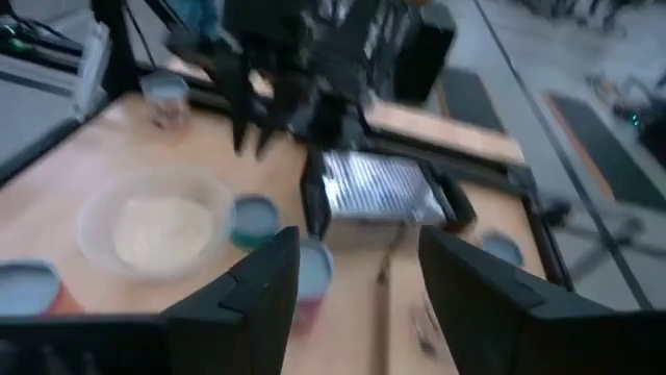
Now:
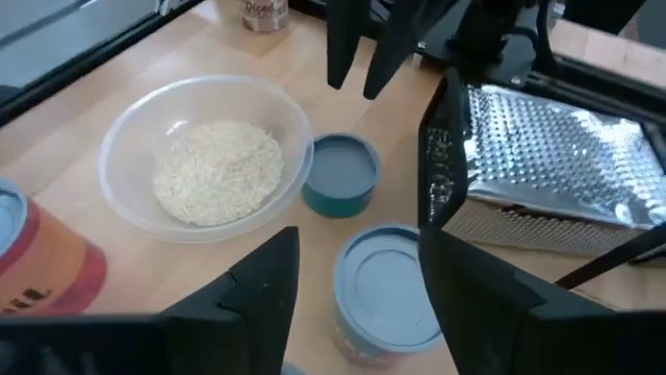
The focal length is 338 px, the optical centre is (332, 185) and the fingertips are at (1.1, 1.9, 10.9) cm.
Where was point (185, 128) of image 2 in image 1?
[131, 209]
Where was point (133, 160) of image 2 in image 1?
[99, 237]
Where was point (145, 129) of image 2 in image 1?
[104, 213]
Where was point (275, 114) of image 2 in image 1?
[200, 189]
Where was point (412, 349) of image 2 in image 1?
[319, 296]
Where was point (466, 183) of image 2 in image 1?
[331, 212]
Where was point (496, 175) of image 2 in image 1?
[349, 204]
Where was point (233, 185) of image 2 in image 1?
[179, 242]
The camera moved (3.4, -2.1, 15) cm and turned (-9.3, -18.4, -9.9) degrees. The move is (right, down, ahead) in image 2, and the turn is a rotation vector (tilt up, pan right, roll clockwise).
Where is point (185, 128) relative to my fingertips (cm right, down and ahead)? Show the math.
In image 1: (131, 209)
Lens distortion: small
With the camera's turn undone = (131, 209) rotated by (9.3, 18.4, 9.9) degrees = (260, 132)
Disparity in x = 260 − 185 = 75 px
Pixels from centre = 260 − 332 = -72 px
Depth = (focal length × move right − pixels from centre × move ahead) ÷ disparity = (338 × 3.4 − (-72) × 15) ÷ 75 = (1149.2 − (-1080)) ÷ 75 = 2229.2 ÷ 75 = 29.7 cm
Right of the camera = (x − centre x) × depth ÷ focal length = (185 − 332) × 29.7 ÷ 338 = -12.9 cm
Down from the camera = (y − centre y) × depth ÷ focal length = (128 − 185) × 29.7 ÷ 338 = -5.0 cm
Offset = (right, down, depth) − fingertips = (-12.9, -5.0, 29.7) − (1.1, 1.9, 10.9) = (-14.0, -6.9, 18.8) cm
Between the fingers? no
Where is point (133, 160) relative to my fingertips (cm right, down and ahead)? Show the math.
In image 1: (99, 237)
Lens distortion: small
With the camera's turn undone = (99, 237) rotated by (9.3, 18.4, 9.9) degrees = (234, 152)
Disparity in x = 234 − 133 = 101 px
Pixels from centre = 234 − 332 = -98 px
Depth = (focal length × move right − pixels from centre × move ahead) ÷ disparity = (338 × 3.4 − (-98) × 15) ÷ 101 = (1149.2 − (-1470)) ÷ 101 = 2619.2 ÷ 101 = 25.9 cm
Right of the camera = (x − centre x) × depth ÷ focal length = (133 − 332) × 25.9 ÷ 338 = -15.2 cm
Down from the camera = (y − centre y) × depth ÷ focal length = (160 − 185) × 25.9 ÷ 338 = -1.9 cm
Offset = (right, down, depth) − fingertips = (-15.2, -1.9, 25.9) − (1.1, 1.9, 10.9) = (-16.3, -3.8, 15.0) cm
Between the fingers? no
